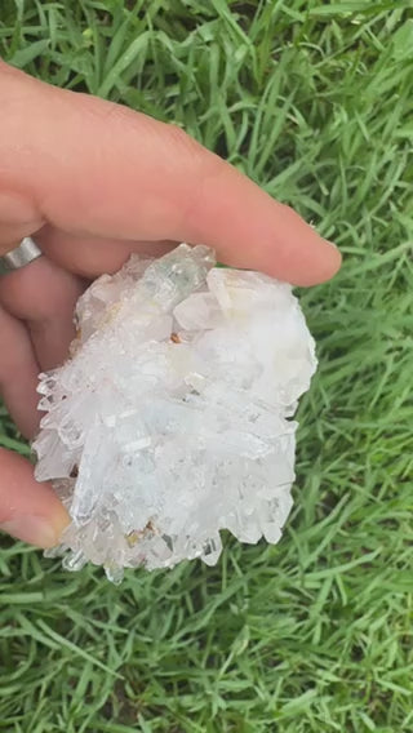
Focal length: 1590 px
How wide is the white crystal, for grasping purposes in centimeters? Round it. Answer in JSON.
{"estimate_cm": 6}
